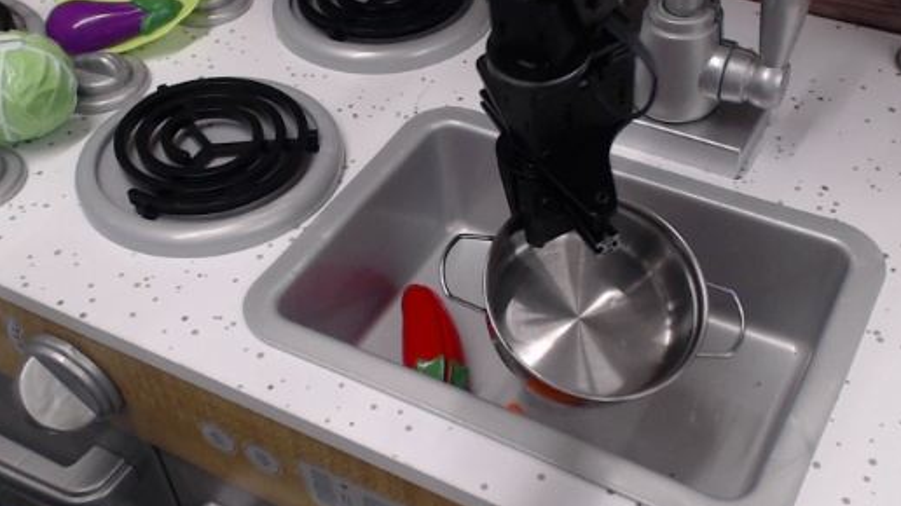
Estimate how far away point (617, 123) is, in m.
0.430
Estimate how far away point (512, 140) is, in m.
0.433
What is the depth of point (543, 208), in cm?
44.0
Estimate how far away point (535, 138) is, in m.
0.416
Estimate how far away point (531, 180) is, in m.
0.436
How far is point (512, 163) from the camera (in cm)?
45.1
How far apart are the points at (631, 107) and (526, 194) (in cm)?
5.7
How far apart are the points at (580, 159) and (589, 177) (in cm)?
1.0
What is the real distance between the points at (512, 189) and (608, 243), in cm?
6.0
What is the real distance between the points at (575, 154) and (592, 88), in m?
0.028
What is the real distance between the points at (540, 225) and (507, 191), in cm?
3.0
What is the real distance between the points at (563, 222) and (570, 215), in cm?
3.4
